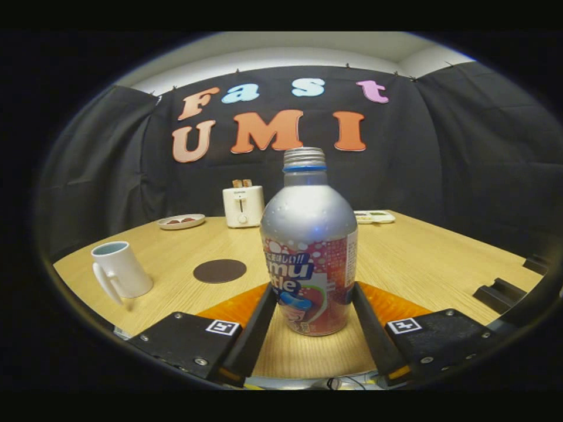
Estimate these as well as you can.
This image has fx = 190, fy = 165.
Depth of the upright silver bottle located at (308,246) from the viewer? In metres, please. 0.104 metres
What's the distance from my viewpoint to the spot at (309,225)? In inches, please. 4.0 inches
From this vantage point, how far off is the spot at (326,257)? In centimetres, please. 10.5 centimetres
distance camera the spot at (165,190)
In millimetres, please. 879 millimetres
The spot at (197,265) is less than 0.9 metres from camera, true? yes
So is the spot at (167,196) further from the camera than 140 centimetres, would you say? no
